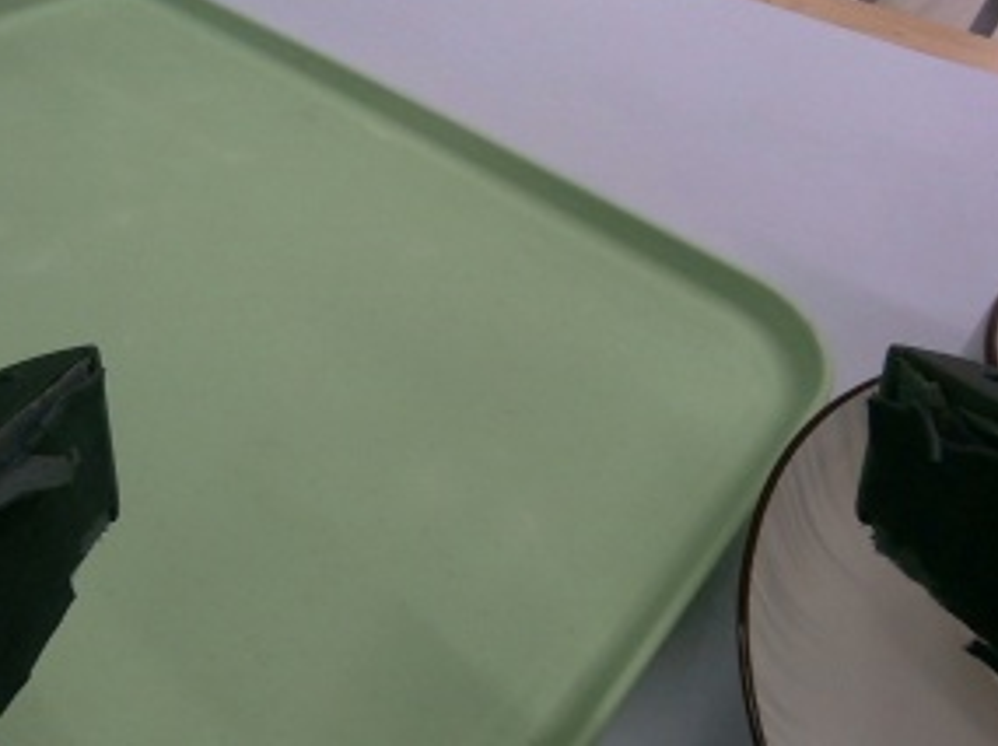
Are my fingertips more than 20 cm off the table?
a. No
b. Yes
a. No
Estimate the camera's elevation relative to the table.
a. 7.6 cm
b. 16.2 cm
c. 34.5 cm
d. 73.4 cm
b. 16.2 cm
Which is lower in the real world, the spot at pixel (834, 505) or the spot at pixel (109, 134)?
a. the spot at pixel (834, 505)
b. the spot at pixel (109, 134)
b. the spot at pixel (109, 134)
